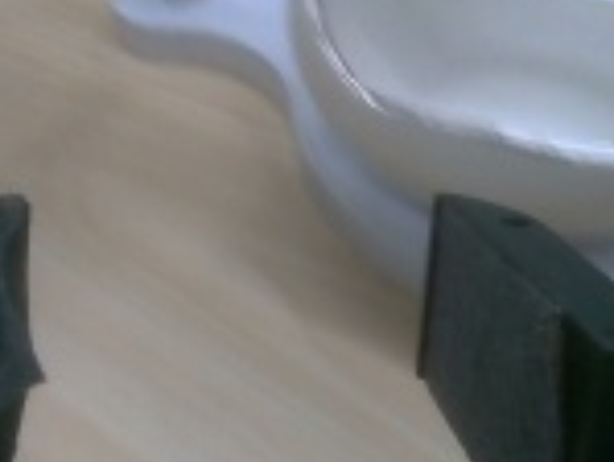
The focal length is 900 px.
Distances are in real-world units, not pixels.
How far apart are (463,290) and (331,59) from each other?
0.436 feet

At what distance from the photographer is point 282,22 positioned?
1.056 feet

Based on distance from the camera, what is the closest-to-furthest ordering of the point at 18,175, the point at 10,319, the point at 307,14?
the point at 10,319, the point at 307,14, the point at 18,175

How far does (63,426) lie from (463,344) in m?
0.165

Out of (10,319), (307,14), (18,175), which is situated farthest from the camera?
(18,175)

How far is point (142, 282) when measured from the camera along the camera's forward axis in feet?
0.870

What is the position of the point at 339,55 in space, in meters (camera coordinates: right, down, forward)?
(0.007, -0.043, 0.223)

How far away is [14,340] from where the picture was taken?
3.24 inches

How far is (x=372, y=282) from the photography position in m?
0.264

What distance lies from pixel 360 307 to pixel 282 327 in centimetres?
2.3

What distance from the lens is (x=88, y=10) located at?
356 mm

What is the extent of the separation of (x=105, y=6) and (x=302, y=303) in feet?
0.561

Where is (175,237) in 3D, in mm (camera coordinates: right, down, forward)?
(-41, 2, 276)

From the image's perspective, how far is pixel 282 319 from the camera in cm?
25.6

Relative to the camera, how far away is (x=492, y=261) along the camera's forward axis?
0.295 feet

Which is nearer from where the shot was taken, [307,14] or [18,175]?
[307,14]

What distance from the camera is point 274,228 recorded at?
0.278 m

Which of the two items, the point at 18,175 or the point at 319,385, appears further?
the point at 18,175

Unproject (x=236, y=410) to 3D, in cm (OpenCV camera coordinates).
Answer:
(-1.9, 4.7, 23.7)

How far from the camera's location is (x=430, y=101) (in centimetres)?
22.3

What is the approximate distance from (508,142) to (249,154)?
11.7 centimetres

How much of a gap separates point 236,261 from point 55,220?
0.062 m
